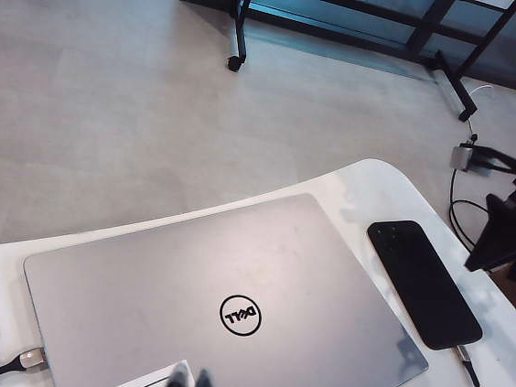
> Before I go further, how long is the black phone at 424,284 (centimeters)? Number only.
16.1
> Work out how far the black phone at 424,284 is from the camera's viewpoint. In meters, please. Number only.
0.484
